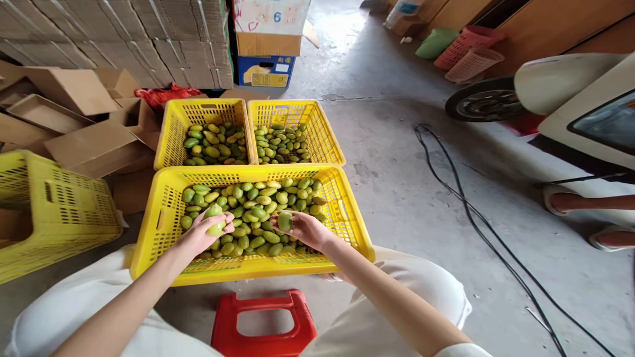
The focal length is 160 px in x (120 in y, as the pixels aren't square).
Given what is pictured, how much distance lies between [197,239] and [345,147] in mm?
989

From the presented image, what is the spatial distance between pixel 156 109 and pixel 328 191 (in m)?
1.114

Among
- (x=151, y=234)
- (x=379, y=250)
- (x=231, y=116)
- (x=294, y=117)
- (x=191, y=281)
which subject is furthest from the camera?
(x=294, y=117)

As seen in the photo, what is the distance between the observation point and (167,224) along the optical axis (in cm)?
41.9

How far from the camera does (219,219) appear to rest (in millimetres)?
264

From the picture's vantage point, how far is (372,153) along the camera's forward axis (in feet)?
3.713

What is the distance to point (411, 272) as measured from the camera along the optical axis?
35.7cm

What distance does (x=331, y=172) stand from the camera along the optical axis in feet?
2.084

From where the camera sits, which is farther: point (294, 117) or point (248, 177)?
point (294, 117)

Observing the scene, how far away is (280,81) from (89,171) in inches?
51.06

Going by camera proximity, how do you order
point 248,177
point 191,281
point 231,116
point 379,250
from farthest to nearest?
1. point 231,116
2. point 248,177
3. point 379,250
4. point 191,281

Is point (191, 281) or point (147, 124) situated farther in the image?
point (147, 124)

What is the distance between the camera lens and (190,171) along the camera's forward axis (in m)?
0.456

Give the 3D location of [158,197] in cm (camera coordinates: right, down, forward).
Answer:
(-47.2, 7.5, 38.0)

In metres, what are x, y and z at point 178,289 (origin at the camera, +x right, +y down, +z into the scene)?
(-0.518, 0.575, 0.498)

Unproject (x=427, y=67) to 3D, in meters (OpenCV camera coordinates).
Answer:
(0.907, -1.299, 1.869)

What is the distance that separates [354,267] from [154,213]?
52.8 centimetres

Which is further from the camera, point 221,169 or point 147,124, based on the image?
point 147,124

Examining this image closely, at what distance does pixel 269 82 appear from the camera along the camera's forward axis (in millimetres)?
1116

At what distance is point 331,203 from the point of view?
0.667 m

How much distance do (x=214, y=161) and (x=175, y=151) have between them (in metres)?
0.190

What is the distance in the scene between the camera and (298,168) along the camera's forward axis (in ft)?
1.955

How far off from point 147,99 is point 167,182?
0.781 m
